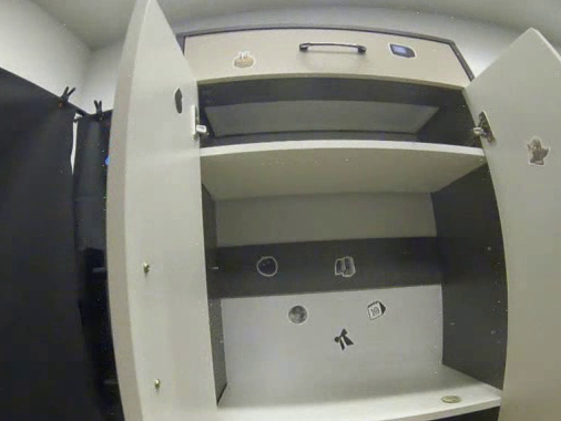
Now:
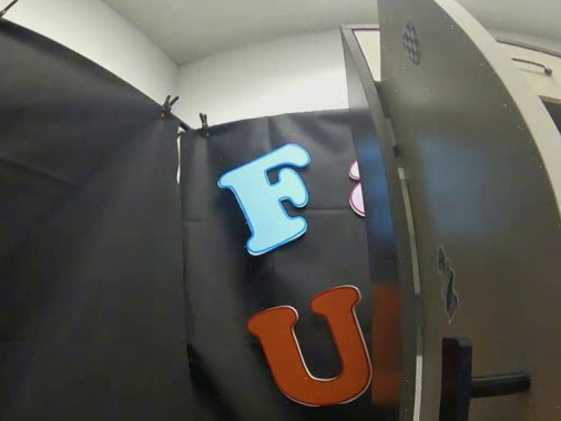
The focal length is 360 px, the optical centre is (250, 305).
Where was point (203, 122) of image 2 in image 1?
[97, 108]
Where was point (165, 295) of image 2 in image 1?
[58, 262]
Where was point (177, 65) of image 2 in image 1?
[91, 50]
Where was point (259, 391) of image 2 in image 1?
hidden
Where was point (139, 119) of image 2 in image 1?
[38, 112]
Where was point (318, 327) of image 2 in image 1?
hidden
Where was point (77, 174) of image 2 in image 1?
out of view
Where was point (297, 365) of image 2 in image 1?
hidden
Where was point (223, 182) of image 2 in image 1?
hidden
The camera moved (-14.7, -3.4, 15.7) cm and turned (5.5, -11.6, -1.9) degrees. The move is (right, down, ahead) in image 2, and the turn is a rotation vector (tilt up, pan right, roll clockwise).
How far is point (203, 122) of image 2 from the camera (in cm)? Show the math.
Match in image 1: (97, 108)
Lens distortion: too large to triangulate
Depth by eye ~ 103.2 cm
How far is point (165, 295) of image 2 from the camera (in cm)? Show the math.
Match in image 1: (58, 262)
Lens distortion: too large to triangulate
Depth by eye ~ 91.7 cm
